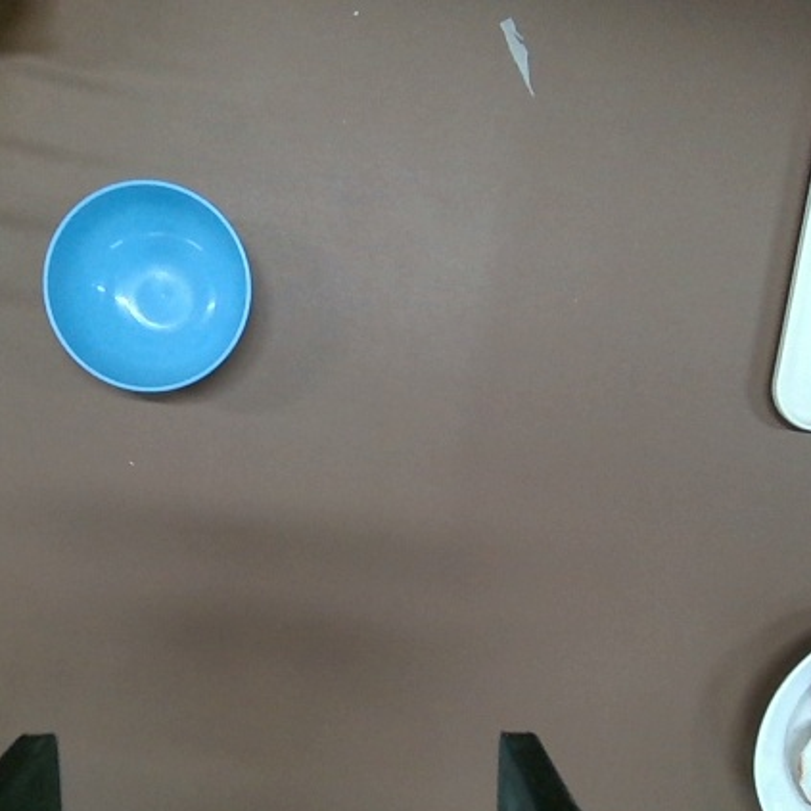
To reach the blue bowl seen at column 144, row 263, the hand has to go left.
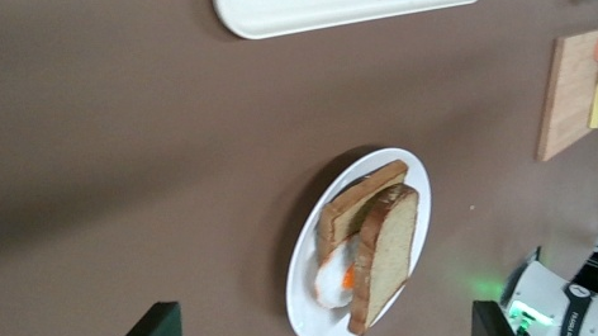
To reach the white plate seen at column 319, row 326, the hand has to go left.
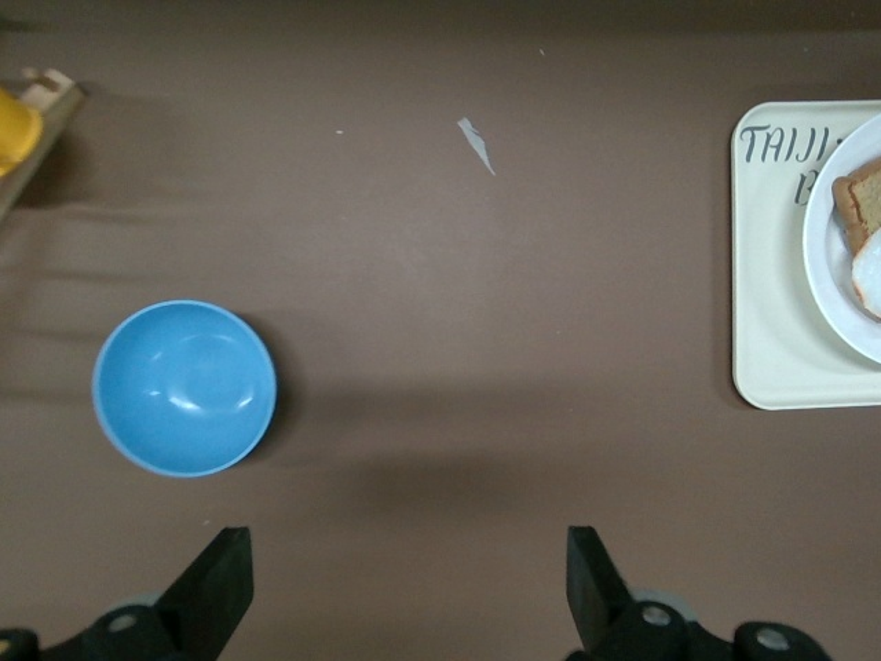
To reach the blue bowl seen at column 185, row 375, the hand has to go left.
